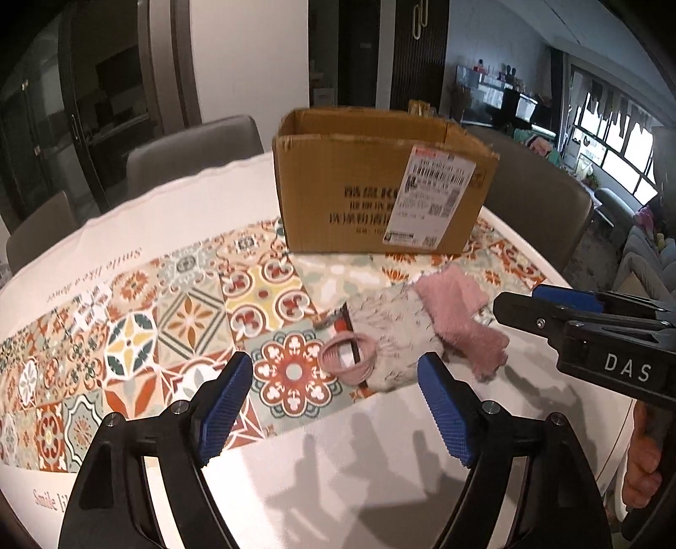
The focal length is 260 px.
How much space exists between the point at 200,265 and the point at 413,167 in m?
0.28

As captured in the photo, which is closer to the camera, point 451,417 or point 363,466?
point 451,417

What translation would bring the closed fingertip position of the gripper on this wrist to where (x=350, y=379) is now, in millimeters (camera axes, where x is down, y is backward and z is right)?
(39, -71, 13)

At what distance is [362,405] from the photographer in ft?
0.66

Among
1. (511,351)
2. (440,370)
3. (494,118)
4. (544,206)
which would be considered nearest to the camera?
(440,370)

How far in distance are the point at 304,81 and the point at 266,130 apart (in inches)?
13.50

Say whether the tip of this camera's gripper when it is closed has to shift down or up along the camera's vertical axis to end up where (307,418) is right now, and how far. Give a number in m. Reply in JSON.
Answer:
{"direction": "down", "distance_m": 0.072}

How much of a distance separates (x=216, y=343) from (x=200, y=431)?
0.617 ft

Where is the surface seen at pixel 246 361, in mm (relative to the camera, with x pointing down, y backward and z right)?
(32, -106, -39)

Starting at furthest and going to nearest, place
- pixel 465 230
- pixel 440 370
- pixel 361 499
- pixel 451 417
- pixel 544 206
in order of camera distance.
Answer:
pixel 544 206 > pixel 465 230 > pixel 361 499 > pixel 440 370 > pixel 451 417

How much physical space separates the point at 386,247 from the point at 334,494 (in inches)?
10.42

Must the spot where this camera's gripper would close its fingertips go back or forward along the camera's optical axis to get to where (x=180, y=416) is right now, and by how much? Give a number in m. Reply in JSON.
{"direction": "back", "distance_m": 0.065}

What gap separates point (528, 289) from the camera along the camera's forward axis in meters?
0.28

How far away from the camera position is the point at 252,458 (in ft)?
0.55

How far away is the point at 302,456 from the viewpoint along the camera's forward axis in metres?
0.17

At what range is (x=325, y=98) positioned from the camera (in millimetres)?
2761

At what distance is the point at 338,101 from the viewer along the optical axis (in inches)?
112.09

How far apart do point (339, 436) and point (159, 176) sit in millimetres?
655

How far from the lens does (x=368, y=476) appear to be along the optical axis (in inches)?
6.29

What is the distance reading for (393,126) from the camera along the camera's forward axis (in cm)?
30.6

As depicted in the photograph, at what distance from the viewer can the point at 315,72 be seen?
2.70 m

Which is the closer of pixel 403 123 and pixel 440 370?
pixel 440 370

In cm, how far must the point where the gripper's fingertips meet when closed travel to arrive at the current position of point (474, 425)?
8.0

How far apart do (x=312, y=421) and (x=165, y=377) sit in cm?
15.2

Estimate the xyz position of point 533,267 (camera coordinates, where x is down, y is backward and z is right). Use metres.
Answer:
(-0.031, -0.312, 0.303)

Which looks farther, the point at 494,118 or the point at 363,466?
the point at 494,118

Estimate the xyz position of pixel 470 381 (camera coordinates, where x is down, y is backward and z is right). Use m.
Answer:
(0.087, -0.208, 0.126)
